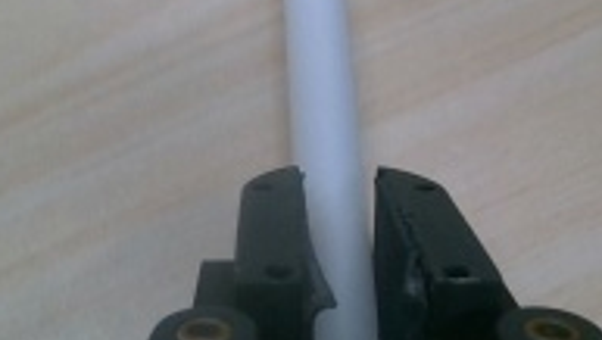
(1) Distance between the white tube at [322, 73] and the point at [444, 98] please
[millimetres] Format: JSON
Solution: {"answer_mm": 35}
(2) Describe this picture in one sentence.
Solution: A black two-fingered gripper is positioned with its jaws on either side of a long, smooth, white rod or tube above a light tabletop.
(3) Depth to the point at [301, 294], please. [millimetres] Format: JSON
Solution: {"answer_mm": 75}
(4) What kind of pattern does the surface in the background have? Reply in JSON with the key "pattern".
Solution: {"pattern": "wood grain"}
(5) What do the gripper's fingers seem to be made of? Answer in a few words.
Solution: Black plastic, it seems
